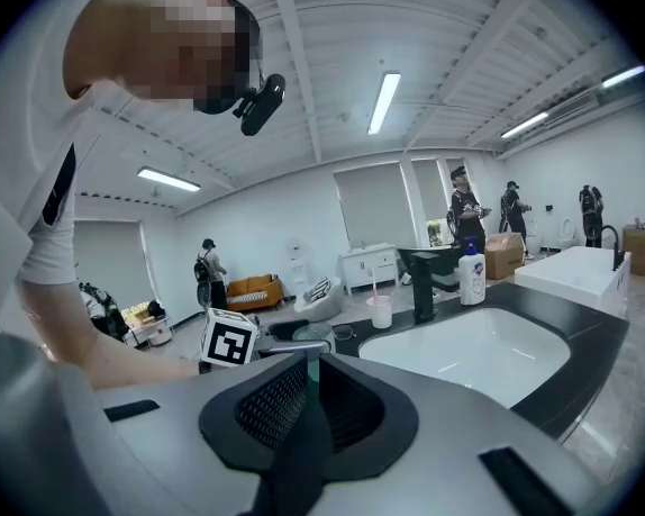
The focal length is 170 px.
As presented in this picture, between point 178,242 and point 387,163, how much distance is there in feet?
17.29

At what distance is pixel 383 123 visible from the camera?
8.107 ft

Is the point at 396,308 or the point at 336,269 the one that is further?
the point at 336,269

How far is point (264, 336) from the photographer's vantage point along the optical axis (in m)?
0.26

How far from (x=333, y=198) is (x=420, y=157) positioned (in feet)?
7.51

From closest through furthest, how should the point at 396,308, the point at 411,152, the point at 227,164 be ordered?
the point at 396,308, the point at 227,164, the point at 411,152

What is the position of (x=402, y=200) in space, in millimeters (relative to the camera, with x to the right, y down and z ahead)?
(1757, -1265, 3491)

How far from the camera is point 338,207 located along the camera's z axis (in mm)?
3443

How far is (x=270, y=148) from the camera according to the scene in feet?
8.60

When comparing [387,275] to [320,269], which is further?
[320,269]

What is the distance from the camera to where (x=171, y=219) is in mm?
3318

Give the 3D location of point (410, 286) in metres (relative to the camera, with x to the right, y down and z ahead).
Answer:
(1.590, 0.488, 2.861)

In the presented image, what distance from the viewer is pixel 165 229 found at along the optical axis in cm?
313.4

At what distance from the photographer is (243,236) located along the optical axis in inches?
139.00

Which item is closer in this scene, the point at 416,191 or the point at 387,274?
the point at 387,274

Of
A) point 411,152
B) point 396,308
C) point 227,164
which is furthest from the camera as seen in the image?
point 411,152

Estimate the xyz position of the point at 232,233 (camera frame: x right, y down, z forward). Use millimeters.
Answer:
(-2024, -578, 3527)

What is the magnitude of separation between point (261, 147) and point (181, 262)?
10.816 feet

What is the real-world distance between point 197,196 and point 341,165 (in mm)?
3370

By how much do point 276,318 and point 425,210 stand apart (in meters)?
3.83

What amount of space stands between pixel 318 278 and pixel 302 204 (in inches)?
62.32

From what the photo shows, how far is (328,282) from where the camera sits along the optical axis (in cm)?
265.7

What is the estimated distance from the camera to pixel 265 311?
10.274ft
